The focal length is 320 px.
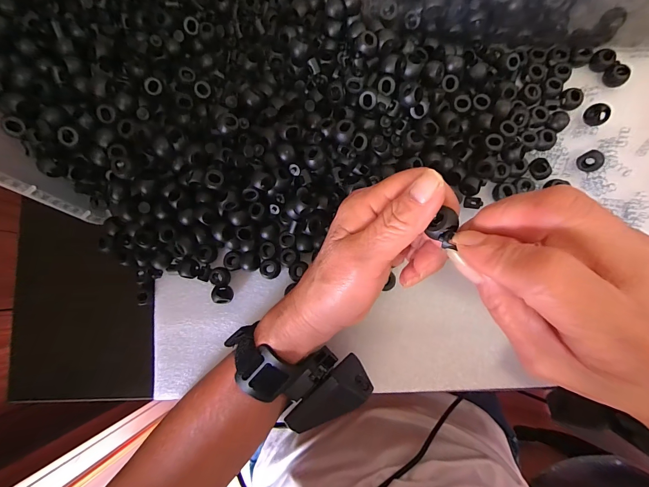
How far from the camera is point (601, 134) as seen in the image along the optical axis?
274 mm

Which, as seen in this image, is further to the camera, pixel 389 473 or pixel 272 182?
pixel 389 473

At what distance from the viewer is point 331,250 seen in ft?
0.59

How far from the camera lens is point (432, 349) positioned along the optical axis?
0.27 meters

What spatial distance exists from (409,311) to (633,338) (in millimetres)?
174

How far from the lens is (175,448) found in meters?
0.23

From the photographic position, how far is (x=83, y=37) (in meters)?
0.25

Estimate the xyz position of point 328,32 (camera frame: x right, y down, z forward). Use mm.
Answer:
(3, -173, 266)

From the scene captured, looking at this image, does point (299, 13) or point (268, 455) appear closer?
point (299, 13)

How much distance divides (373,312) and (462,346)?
7.8 cm

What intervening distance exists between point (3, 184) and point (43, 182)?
0.105ft

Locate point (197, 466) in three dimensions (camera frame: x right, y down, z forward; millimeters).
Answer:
(-90, 159, 230)

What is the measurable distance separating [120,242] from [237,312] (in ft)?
0.40

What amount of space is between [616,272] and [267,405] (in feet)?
0.72

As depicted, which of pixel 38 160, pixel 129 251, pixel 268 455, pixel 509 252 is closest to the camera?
pixel 509 252

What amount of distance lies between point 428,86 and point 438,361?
225 millimetres

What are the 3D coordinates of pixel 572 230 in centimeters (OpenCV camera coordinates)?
(9.1, -0.5, 12.0)

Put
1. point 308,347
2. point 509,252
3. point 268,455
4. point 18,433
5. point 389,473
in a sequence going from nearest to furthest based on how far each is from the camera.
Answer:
point 509,252 < point 308,347 < point 389,473 < point 268,455 < point 18,433

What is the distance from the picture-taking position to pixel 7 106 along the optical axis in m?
0.23

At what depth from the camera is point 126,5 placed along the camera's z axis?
0.27 metres

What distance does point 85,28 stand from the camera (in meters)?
0.25

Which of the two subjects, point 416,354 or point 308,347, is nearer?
point 308,347

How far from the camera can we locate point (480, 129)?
0.878 feet
